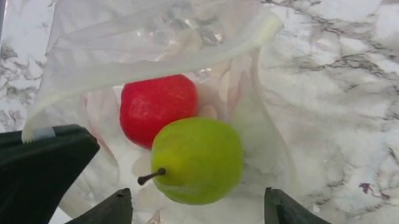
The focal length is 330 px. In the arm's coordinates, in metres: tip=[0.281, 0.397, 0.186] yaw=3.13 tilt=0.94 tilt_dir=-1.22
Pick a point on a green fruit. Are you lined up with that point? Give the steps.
Green fruit: pixel (197, 160)
Spot straight below the gripper: (288, 174)
Offset right in the picture ≈ -0.036 m
Offset up in the picture ≈ 0.017 m
Picture right, in the arm's axes = (cos(yaw), sin(yaw)) = (cos(3.13), sin(3.13)) = (-1.000, 0.012)
Picture up, in the arm's axes = (-sin(yaw), cos(yaw)) = (-0.012, -1.000)
Move = offset right × picture right + offset up × picture up = -0.036 × (-1.000, 0.012) + 0.017 × (-0.012, -1.000) = (0.036, -0.017) m
New position = tip + move = (0.281, 0.397) + (0.036, -0.017) = (0.317, 0.380) m
Length of the move = √(0.036² + (-0.017)²) = 0.040 m
Lined up (within 0.02 m)? 0.040 ≥ 0.02, so no
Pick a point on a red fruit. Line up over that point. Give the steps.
Red fruit: pixel (156, 106)
Spot straight below the gripper: (288, 174)
Offset right in the picture ≈ -0.091 m
Offset up in the picture ≈ 0.061 m
Picture right, in the arm's axes = (cos(yaw), sin(yaw)) = (cos(3.13), sin(3.13)) = (-1.000, 0.012)
Picture up, in the arm's axes = (-sin(yaw), cos(yaw)) = (-0.012, -1.000)
Move = offset right × picture right + offset up × picture up = -0.091 × (-1.000, 0.012) + 0.061 × (-0.012, -1.000) = (0.090, -0.062) m
New position = tip + move = (0.281, 0.397) + (0.090, -0.062) = (0.371, 0.335) m
Length of the move = √(0.090² + (-0.062)²) = 0.109 m
Lined up to begin with (within 0.02 m)? 0.109 ≥ 0.02, so no
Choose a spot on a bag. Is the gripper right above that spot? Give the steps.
Bag: pixel (159, 28)
Spot straight below the gripper: (288, 174)
Offset right in the picture ≈ -0.133 m
Offset up in the picture ≈ 0.155 m
Picture right, in the arm's axes = (cos(yaw), sin(yaw)) = (cos(3.13), sin(3.13)) = (-1.000, 0.012)
Picture up, in the arm's axes = (-sin(yaw), cos(yaw)) = (-0.012, -1.000)
Move = offset right × picture right + offset up × picture up = -0.133 × (-1.000, 0.012) + 0.155 × (-0.012, -1.000) = (0.131, -0.157) m
New position = tip + move = (0.281, 0.397) + (0.131, -0.157) = (0.412, 0.240) m
Length of the move = √(0.131² + (-0.157)²) = 0.204 m
Lined up (within 0.02 m)? 0.204 ≥ 0.02, so no
